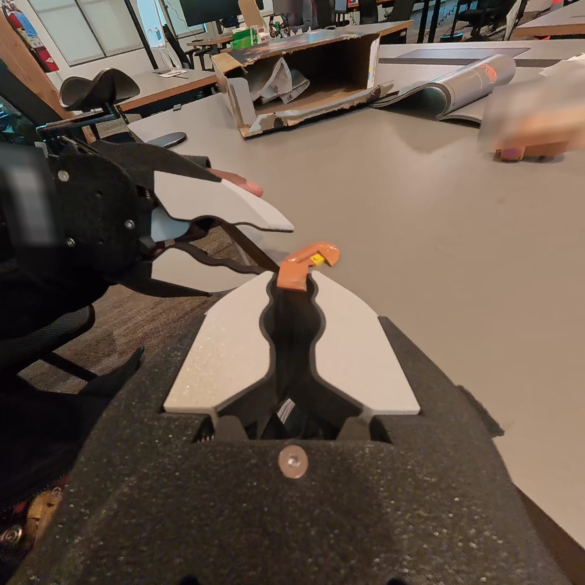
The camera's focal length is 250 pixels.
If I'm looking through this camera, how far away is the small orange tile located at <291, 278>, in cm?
14.1 cm
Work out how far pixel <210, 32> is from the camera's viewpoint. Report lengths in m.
4.936 m
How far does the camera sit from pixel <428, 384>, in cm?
7.0 cm
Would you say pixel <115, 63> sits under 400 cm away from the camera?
no
